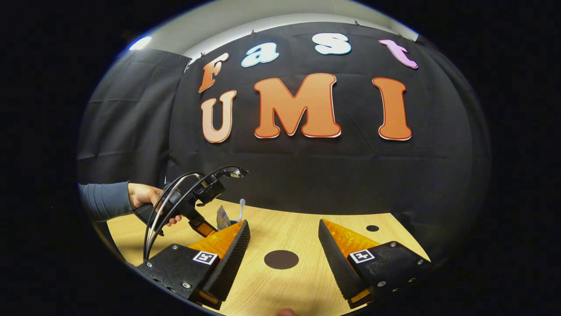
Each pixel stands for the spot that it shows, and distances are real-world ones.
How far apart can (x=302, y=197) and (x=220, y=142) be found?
559 millimetres

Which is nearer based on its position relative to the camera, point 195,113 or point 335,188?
point 335,188

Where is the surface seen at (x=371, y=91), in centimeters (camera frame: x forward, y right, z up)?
(41.1, 36.7, 32.2)

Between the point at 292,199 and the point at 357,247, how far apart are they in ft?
1.978

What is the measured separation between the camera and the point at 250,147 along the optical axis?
0.673 metres

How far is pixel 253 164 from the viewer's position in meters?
0.691

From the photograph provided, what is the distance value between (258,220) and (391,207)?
0.667 m

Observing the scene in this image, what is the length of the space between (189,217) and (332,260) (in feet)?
1.131

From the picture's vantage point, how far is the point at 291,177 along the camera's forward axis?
0.635m

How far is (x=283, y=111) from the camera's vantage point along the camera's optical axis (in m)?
0.563

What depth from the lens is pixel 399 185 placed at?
454 mm

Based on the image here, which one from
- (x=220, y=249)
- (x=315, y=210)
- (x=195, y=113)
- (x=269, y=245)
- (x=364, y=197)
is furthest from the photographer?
(x=195, y=113)

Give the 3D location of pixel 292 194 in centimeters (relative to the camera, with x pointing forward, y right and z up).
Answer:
(65.5, 5.2, -17.6)

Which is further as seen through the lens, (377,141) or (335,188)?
(335,188)

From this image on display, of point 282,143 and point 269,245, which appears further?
point 282,143

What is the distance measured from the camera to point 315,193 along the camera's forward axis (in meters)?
0.613

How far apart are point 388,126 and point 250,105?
2.086 feet

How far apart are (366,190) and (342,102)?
1.436 feet

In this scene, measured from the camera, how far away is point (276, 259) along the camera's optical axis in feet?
1.160

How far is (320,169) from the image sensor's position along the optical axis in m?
0.579

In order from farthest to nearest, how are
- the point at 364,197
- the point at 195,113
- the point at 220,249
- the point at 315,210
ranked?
the point at 195,113 → the point at 315,210 → the point at 364,197 → the point at 220,249

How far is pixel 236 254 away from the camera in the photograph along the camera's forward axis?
0.087 metres

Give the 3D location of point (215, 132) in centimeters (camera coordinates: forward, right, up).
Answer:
(74.1, -39.0, 19.4)
